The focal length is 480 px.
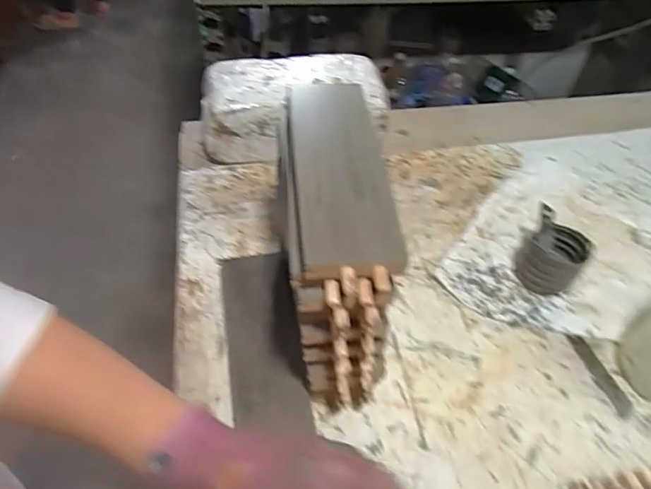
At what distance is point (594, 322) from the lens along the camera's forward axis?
52.2cm

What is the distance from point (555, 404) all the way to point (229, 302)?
33.5 centimetres

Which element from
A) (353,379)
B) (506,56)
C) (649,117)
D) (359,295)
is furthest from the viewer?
(506,56)

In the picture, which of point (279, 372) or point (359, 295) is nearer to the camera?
point (359, 295)

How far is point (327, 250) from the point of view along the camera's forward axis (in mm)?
310

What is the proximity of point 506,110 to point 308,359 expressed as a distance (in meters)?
0.611

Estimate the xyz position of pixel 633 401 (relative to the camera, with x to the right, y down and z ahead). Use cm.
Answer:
(30.5, 15.5, 47.7)

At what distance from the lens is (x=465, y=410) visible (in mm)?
461

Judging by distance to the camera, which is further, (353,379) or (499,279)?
(499,279)

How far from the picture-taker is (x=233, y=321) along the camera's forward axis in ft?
1.547

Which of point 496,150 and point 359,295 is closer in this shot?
point 359,295

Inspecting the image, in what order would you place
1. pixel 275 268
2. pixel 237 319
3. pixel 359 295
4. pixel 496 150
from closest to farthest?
pixel 359 295
pixel 237 319
pixel 275 268
pixel 496 150

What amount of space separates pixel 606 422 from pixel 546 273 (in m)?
0.155

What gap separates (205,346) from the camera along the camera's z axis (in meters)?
0.493

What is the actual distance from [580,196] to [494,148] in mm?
151

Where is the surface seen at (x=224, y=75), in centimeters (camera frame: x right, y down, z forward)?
(-14.0, -23.5, 66.9)

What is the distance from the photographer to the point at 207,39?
1.306 meters

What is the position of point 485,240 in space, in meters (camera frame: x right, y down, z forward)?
(0.200, -0.005, 0.601)

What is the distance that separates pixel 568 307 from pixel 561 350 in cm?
5.1

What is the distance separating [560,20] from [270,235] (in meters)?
1.242

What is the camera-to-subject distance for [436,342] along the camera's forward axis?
0.507 metres

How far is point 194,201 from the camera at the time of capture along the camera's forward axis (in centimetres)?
63.9

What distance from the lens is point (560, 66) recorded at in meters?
1.430
